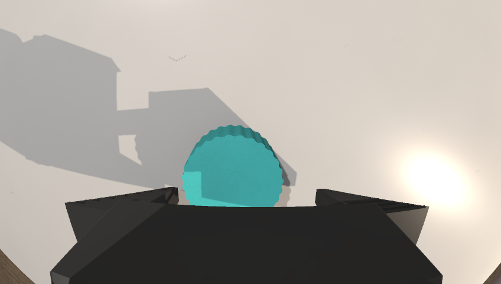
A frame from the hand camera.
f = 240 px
The gripper tips — how far from the cap? Reply in plain English.
=> From the end effector fingertips to the cap it is 2.2 centimeters.
teleop check: sideways distance from claw to the surface at [280, 36]? Reply in plain English.
=> The horizontal offset in the image from the tool tip to the surface at [280, 36] is 1.5 centimeters right.
Still short of the surface at [453, 229] after the jaws advance 3 centimeters straight ahead? True or false?
=> false
Which ways, and how much each, should the gripper shift so its fingertips land on the surface at [379, 177]? Reply in plain English.
=> Using the gripper's own axes, the move from the fingertips to the surface at [379, 177] is 7.4 centimeters right, 0.2 centimeters up and 1.1 centimeters forward.
Is the surface at [453, 229] leftwards compared to the claw? True or false?
=> false
